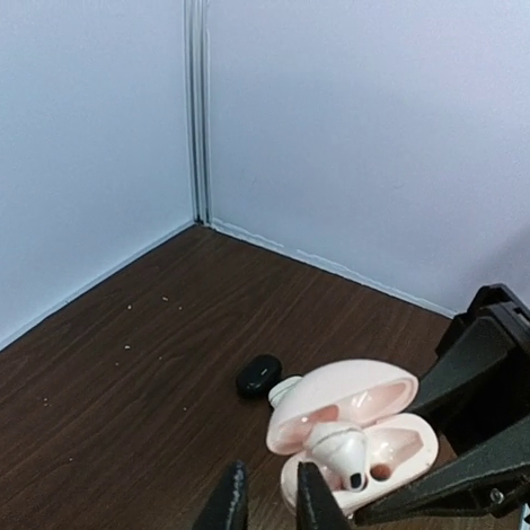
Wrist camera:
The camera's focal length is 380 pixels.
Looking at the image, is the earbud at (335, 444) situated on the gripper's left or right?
right
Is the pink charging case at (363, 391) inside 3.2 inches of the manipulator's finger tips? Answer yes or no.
yes
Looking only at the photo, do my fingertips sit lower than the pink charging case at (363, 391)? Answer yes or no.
yes
